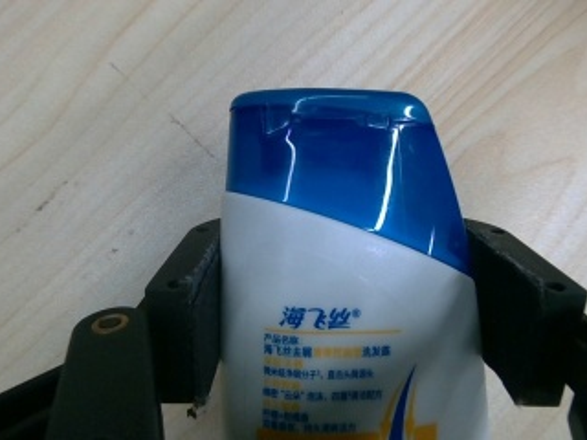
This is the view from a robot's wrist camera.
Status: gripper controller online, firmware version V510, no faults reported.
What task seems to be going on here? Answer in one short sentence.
A gripper is grasping a bottle.
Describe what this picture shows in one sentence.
A white bottle with a blue cap and Chinese writing on its label sits between two black gripper fingers, with a light wood-grain surface behind it.
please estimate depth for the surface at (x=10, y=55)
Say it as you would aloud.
One hundred thirty millimetres
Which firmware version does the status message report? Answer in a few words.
Version V510
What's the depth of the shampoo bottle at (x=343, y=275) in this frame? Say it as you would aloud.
Sixty-three millimetres
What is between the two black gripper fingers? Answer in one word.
Bottle
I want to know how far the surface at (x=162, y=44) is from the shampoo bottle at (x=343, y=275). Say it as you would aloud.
One hundred four millimetres
